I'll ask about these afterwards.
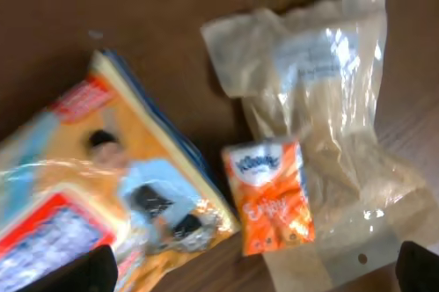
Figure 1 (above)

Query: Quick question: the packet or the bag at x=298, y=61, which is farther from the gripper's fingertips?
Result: the bag
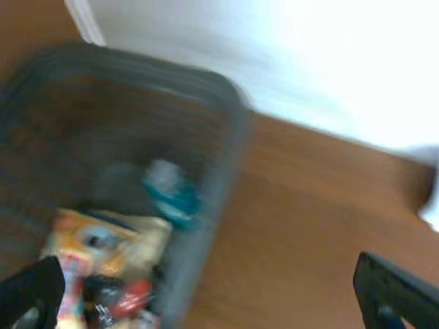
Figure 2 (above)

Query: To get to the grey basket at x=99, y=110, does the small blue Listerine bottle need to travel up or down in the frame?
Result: up
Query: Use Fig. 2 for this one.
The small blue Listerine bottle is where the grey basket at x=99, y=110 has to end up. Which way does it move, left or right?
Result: right
